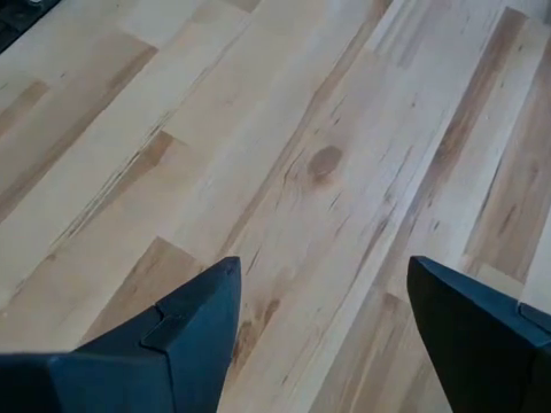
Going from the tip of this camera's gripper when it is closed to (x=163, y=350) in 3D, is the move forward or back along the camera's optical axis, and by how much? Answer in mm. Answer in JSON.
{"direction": "back", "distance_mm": 50}

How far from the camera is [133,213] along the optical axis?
245mm

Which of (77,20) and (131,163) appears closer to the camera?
(131,163)

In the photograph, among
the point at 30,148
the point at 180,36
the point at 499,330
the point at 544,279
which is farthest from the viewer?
the point at 180,36

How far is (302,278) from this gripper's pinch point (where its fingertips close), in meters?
0.127

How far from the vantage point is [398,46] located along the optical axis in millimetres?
298

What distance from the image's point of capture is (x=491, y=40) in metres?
0.302

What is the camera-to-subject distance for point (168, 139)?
26.4 cm

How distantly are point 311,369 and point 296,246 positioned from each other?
0.074 meters

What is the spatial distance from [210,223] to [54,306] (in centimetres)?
10.3

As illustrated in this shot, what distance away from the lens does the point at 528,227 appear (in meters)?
0.246

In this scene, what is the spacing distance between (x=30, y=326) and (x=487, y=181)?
1.013ft

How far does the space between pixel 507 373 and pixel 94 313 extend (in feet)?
0.726

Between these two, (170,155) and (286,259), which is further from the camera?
(170,155)

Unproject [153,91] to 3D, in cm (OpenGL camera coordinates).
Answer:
(-9.0, 8.5, -27.8)

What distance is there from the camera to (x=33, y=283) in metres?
0.229

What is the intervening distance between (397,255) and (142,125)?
0.197 metres

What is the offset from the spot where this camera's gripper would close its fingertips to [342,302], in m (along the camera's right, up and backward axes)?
(0.026, -0.040, -0.119)

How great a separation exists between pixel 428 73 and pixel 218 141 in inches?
6.86

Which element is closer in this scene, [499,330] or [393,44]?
[499,330]

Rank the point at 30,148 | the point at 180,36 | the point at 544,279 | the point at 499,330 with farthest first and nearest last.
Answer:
the point at 180,36 > the point at 30,148 > the point at 544,279 > the point at 499,330

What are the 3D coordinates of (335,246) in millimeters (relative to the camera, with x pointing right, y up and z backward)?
(39, -26, -240)

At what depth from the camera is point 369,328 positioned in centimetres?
22.2

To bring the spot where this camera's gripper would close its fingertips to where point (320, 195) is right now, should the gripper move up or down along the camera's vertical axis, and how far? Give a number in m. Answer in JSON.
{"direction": "up", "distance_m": 0.026}

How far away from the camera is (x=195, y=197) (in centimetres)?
25.0

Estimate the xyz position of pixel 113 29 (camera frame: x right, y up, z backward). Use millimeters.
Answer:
(-127, 139, -297)

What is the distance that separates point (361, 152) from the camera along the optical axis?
0.264 m
